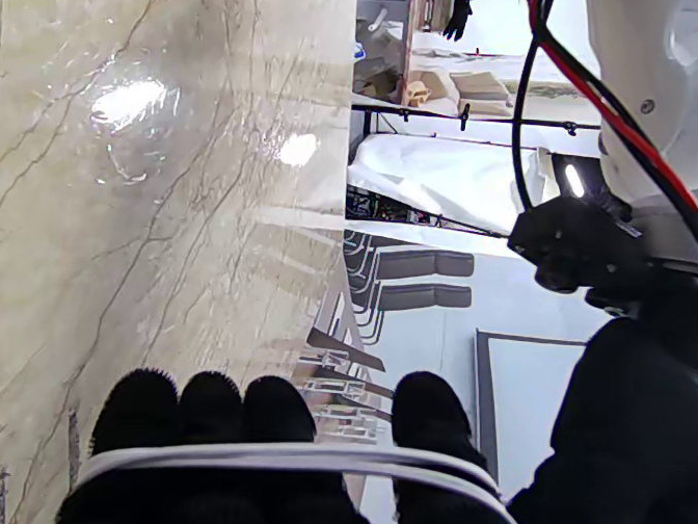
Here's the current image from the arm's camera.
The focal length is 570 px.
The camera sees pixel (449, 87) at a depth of 250.3 centimetres.
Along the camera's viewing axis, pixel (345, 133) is 101.3 centimetres out.
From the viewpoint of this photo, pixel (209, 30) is 38.7 centimetres away.
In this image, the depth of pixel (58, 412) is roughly 28.1 centimetres.
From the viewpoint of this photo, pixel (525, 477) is 81.6 centimetres away.
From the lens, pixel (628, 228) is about 25.0 centimetres away.
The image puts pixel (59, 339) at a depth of 27.2 centimetres.
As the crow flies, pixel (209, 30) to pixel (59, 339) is 23.5 centimetres.
